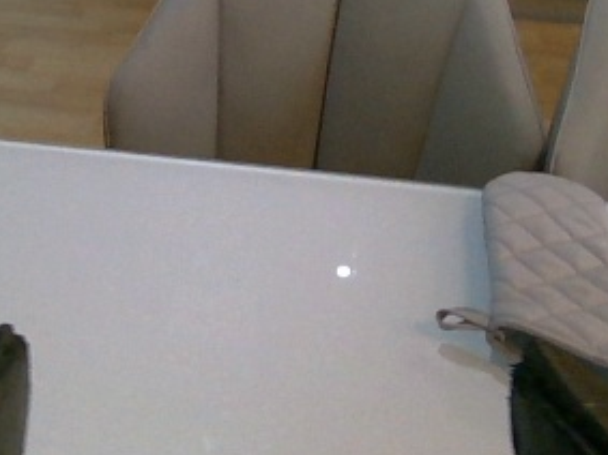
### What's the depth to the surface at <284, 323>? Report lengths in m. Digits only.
0.641

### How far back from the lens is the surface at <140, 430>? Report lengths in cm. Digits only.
53.6

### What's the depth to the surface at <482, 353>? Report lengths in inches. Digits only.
24.9

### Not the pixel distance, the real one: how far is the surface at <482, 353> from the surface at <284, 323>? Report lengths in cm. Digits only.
14.1

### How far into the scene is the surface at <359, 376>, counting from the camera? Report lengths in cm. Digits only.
60.1

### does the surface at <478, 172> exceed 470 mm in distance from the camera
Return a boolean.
true

